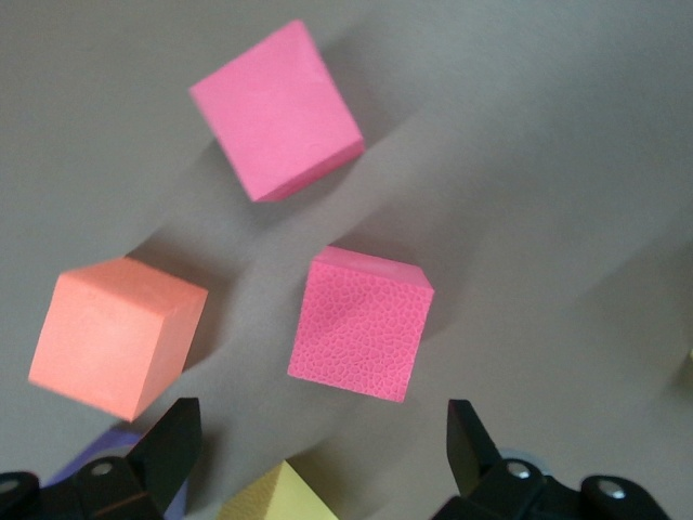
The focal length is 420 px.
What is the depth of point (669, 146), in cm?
24.0
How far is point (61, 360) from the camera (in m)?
0.218
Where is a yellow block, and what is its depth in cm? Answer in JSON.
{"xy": [279, 495], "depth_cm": 25.5}
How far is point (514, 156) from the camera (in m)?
0.245
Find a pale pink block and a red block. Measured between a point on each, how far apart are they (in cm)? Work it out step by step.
Pale pink block: at (273, 107), depth ~ 19.0 cm
Red block: at (121, 319), depth ~ 21.3 cm
Offset across the image ~ 12.8 cm
Depth offset = 21.3 - 19.0 = 2.3 cm
Straight-line distance = sqrt(offset across the image**2 + depth offset**2) = sqrt(12.8**2 + 2.3**2) = 13.0 cm
